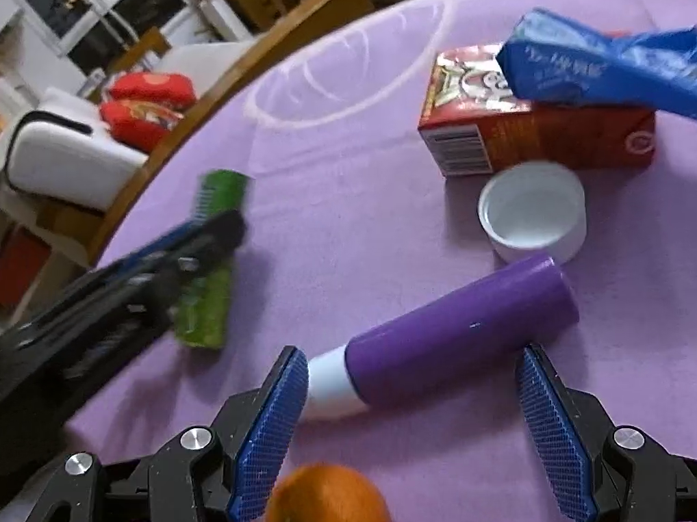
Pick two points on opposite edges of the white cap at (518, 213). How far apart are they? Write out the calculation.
Actual size: about 4.1 cm
Opposite edges: (477, 213), (586, 213)
Apparent size = 586 - 477 = 109 px
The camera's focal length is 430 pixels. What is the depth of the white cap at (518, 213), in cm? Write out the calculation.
Distance from the camera = focal length * actual size / apparent size = 430 * 4.1 / 109 = 16.2 cm
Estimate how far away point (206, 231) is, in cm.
17.6
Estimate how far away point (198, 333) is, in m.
0.179
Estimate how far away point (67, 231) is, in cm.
73.6
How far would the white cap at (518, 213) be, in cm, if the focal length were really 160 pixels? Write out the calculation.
Distance from the camera = focal length * actual size / apparent size = 160 * 4.1 / 109 = 6.0 cm
